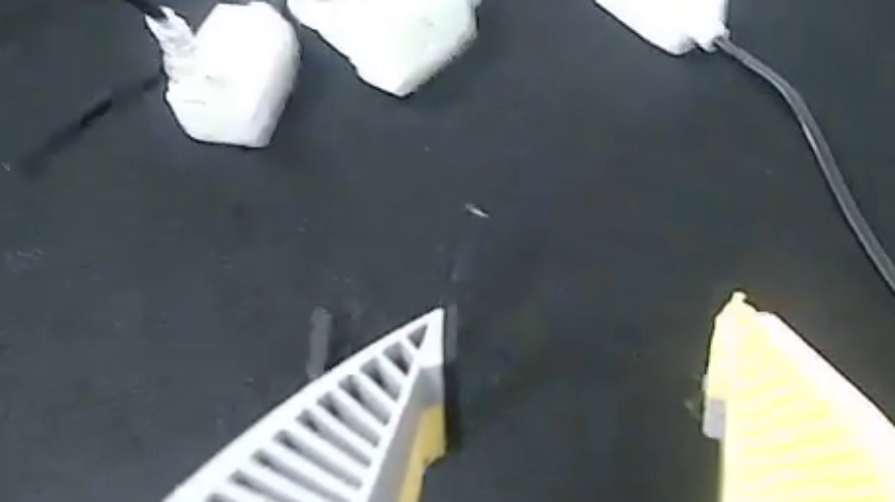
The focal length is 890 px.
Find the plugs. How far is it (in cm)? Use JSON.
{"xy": [230, 73], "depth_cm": 31.4}
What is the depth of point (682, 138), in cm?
31.6
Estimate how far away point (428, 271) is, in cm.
28.5
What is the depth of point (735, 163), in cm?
30.7
